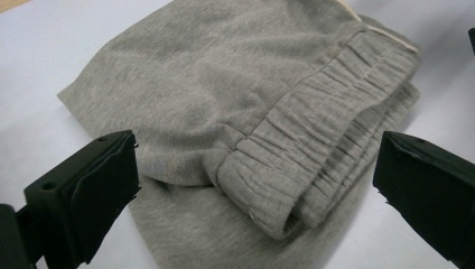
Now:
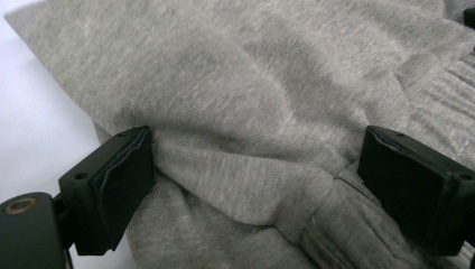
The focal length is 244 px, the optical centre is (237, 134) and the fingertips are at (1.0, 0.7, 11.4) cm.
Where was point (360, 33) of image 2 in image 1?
[261, 61]
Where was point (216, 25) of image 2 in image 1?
[169, 76]
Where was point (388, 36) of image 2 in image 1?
[281, 57]
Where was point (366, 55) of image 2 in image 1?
[264, 71]
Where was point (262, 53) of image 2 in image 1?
[200, 85]
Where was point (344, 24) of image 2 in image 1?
[251, 59]
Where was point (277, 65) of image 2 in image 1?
[209, 88]
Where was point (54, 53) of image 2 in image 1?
[76, 105]
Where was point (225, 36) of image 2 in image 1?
[175, 80]
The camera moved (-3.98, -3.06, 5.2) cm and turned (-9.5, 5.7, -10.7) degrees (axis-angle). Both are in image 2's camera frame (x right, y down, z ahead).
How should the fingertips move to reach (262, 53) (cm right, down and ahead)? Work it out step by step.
Same point in image 1: (200, 85)
Lens distortion: small
Corrected for the turn = (200, 85) rotated by (9.5, -5.7, 10.7) degrees = (187, 31)
Parallax in x = 187 − 262 = -75 px
Pixels from centre = 187 − 237 = -50 px
Depth = (focal length × move right − pixels from centre × move ahead) / parallax = (244 × (-3.98) − (-50) × 5.2) / (-75) = (-971.12 − (-260)) / (-75) = -711.12 / (-75) = 9.5 cm
Right of the camera = (x − centre x) × depth / focal length = (262 − 237) × 9.5 / 244 = 1.0 cm
Down from the camera = (y − centre y) × depth / focal length = (53 − 134) × 9.5 / 244 = -3.2 cm
Offset = (right, down, depth) − fingertips = (1.0, -3.2, 9.5) − (1.0, 0.7, 11.4) = (0.0, -3.9, -1.9) cm
If I closed now, would that point be between the fingertips? no
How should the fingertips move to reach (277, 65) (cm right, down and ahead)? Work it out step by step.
Same point in image 1: (209, 88)
Lens distortion: small
Corrected for the turn = (209, 88) rotated by (9.5, -5.7, 10.7) degrees = (196, 36)
Parallax in x = 196 − 277 = -81 px
Pixels from centre = 196 − 237 = -41 px
Depth = (focal length × move right − pixels from centre × move ahead) / parallax = (244 × (-3.98) − (-41) × 5.2) / (-81) = (-971.12 − (-213.2)) / (-81) = -757.92 / (-81) = 9.4 cm
Right of the camera = (x − centre x) × depth / focal length = (277 − 237) × 9.4 / 244 = 1.5 cm
Down from the camera = (y − centre y) × depth / focal length = (65 − 134) × 9.4 / 244 = -2.7 cm
Offset = (right, down, depth) − fingertips = (1.5, -2.7, 9.4) − (1.0, 0.7, 11.4) = (0.5, -3.4, -2.0) cm
If I closed now, would that point be between the fingertips? no
